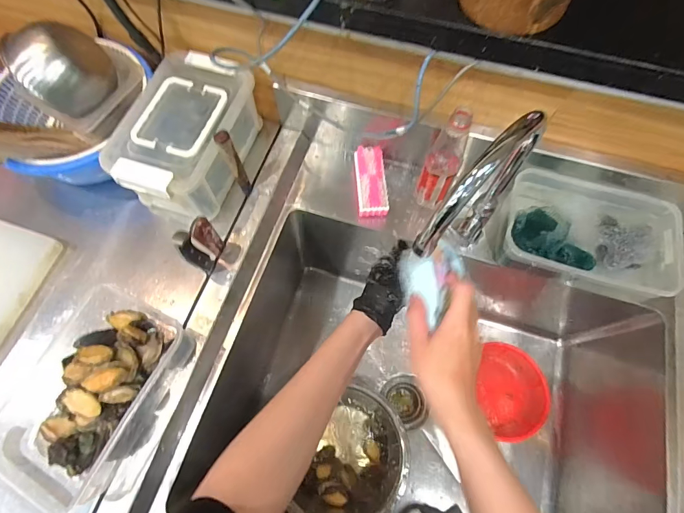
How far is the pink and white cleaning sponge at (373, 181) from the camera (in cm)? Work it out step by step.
Endpoints: (368, 146), (374, 217)
Physical span ≈ 13.0 cm
Span in pixels = √((374 − 368)² + (217 − 146)²) = 71 px
Focal length ≈ 370 px
Distance from the camera = focal length × physical span / span in pixels = 370 × 13.0 / 71 = 67.7 cm
